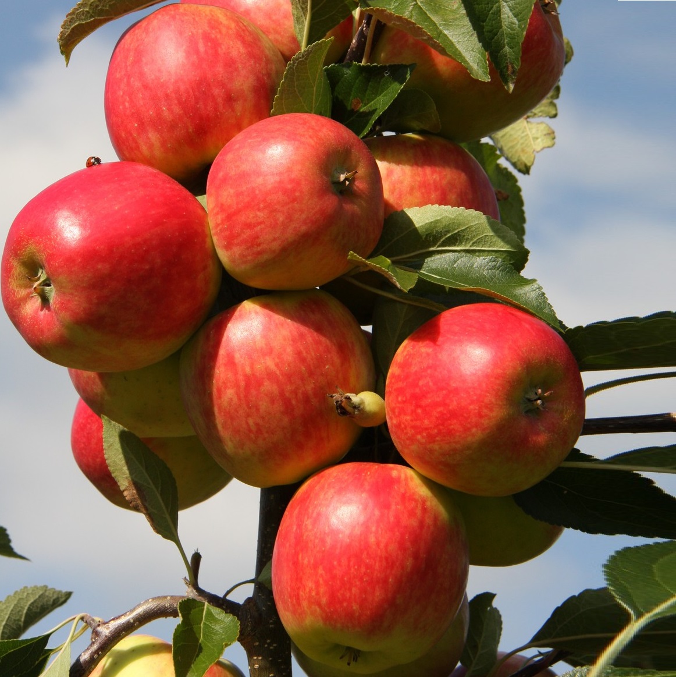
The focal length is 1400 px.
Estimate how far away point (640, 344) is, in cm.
50.3
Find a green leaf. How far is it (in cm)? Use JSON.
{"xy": [447, 236], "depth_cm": 52.0}
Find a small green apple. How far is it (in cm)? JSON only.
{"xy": [139, 398], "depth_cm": 54.3}
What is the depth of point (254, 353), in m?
0.50
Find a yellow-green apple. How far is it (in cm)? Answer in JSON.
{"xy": [369, 566], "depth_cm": 47.4}
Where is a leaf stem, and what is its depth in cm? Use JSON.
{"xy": [397, 297], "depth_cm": 51.5}
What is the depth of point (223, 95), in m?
0.52
